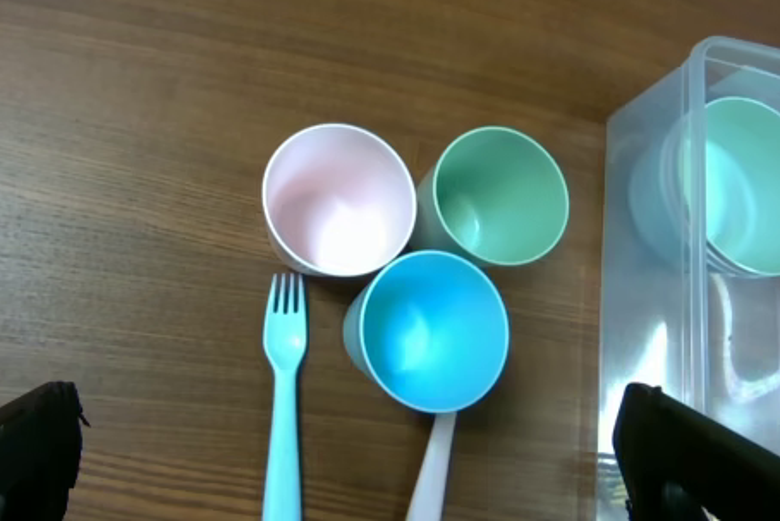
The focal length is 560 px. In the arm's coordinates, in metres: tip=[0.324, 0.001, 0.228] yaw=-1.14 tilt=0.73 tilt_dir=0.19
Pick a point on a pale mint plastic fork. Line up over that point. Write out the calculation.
Pale mint plastic fork: at (287, 325)
Spot straight below the gripper: (260, 371)
Gap right in the image ≈ 0.014 m
Gap up in the image ≈ 0.026 m
Image right, in the arm's axes = (cos(yaw), sin(yaw)) = (cos(-1.14), sin(-1.14)) = (0.418, -0.909)
Image up, in the arm's axes = (-sin(yaw), cos(yaw)) = (0.909, 0.418)
Move = gap right × image right + gap up × image up = 0.014 × (0.418, -0.909) + 0.026 × (0.909, 0.418) = (0.029, -0.002) m
Target = tip + move = (0.324, 0.001) + (0.029, -0.002) = (0.353, -0.001) m
Length of the move = √(0.029² + (-0.002)²) = 0.029 m
Lined up before moving (within 0.02 m)? 0.029 ≥ 0.02, so no
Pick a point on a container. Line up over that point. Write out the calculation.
Container: at (756, 348)
Spot straight below the gripper: (260, 371)
Gap right in the image ≈ 0.361 m
Gap up in the image ≈ 0.018 m
Image right, in the arm's axes = (cos(yaw), sin(yaw)) = (cos(-1.14), sin(-1.14)) = (0.418, -0.909)
Image up, in the arm's axes = (-sin(yaw), cos(yaw)) = (0.909, 0.418)
Move = gap right × image right + gap up × image up = 0.361 × (0.418, -0.909) + 0.018 × (0.909, 0.418) = (0.167, -0.321) m
Target = tip + move = (0.324, 0.001) + (0.167, -0.321) = (0.491, -0.320) m
Length of the move = √(0.167² + (-0.321)²) = 0.362 m
Lined up before moving (within 0.02 m)? 0.362 ≥ 0.02, so no
